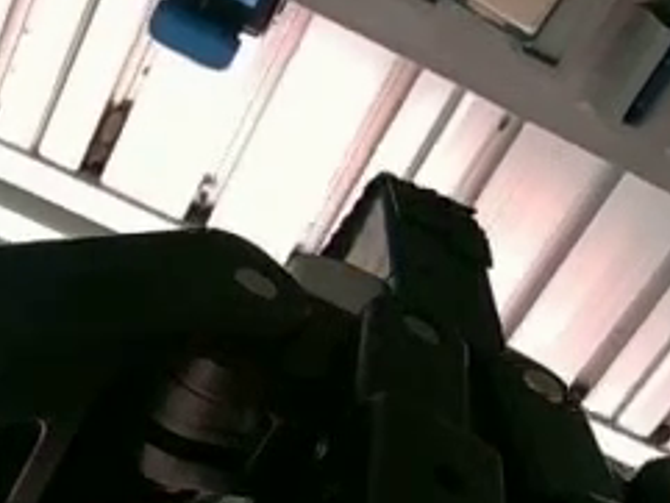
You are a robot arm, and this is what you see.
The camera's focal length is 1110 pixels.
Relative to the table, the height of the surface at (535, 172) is 0.00m.
